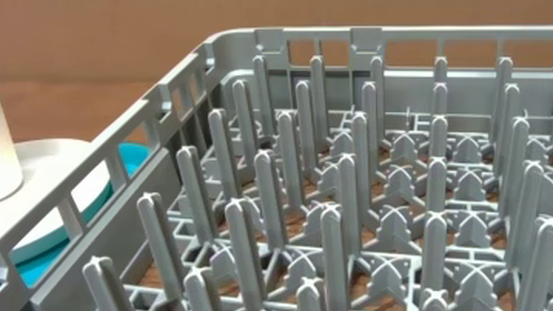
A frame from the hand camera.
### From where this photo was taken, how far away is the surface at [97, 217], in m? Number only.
0.328

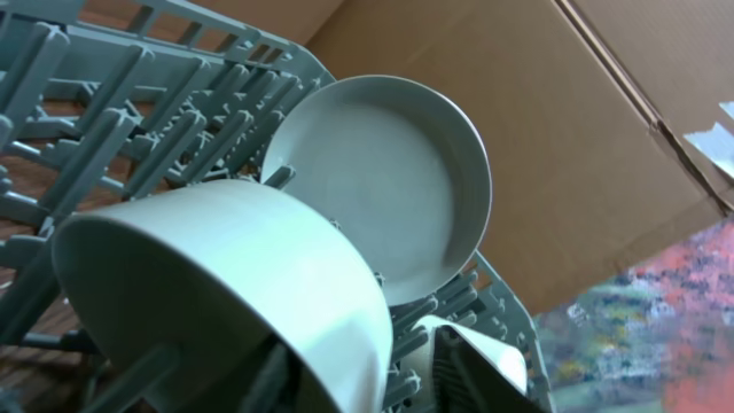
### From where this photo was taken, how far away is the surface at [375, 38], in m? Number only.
0.753

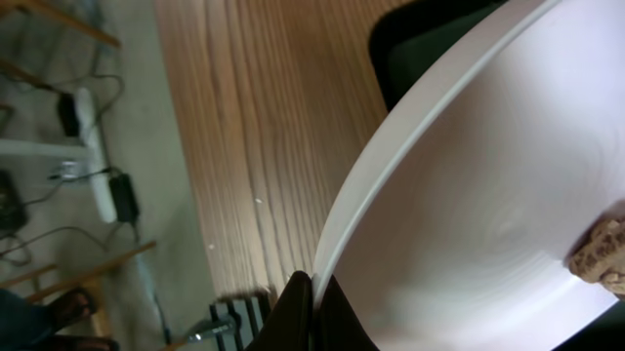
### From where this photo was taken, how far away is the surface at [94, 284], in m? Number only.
1.373

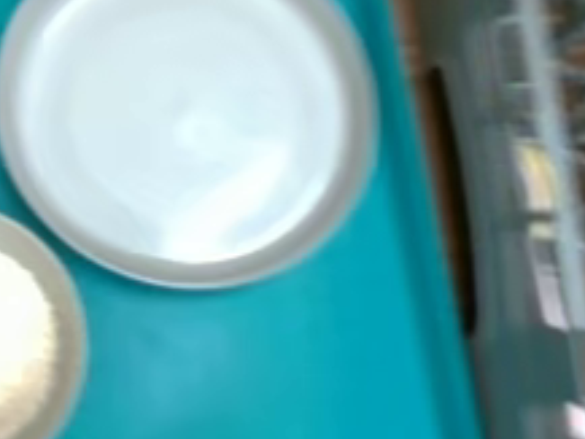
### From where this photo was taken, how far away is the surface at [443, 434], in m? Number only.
0.447

